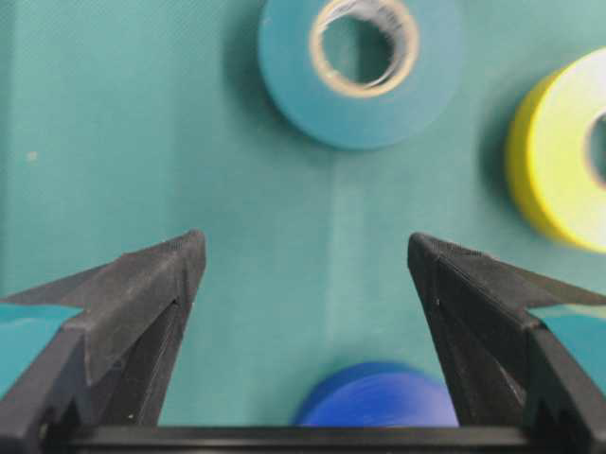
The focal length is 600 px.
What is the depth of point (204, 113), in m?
0.222
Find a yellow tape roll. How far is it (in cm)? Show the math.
Pixel: (559, 189)
Edges: (556, 72), (556, 238)
Apparent size = 238 - 72 = 166 px
Actual size ≈ 6.2 cm
Distance from the camera = focal length · actual size / apparent size = 600 · 6.2 / 166 = 22.4 cm
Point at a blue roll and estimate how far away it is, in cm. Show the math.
Pixel: (346, 113)
Edges: (262, 74), (460, 74)
Apparent size = 460 - 262 = 198 px
Actual size ≈ 7.1 cm
Distance from the camera = focal length · actual size / apparent size = 600 · 7.1 / 198 = 21.5 cm
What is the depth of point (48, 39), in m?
0.214
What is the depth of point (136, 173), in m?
0.219
